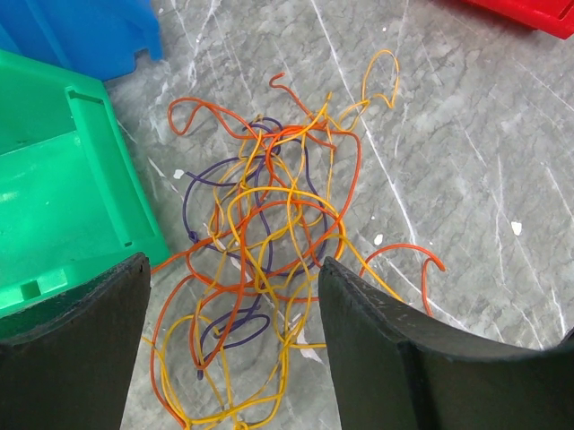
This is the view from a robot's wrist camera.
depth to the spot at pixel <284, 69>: 11.4 inches
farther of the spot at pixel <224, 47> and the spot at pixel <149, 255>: the spot at pixel <224, 47>
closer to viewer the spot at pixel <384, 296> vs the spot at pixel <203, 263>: the spot at pixel <384, 296>
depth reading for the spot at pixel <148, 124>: 10.2 inches
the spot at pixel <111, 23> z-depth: 8.1 inches
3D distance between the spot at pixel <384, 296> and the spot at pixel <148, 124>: 8.4 inches
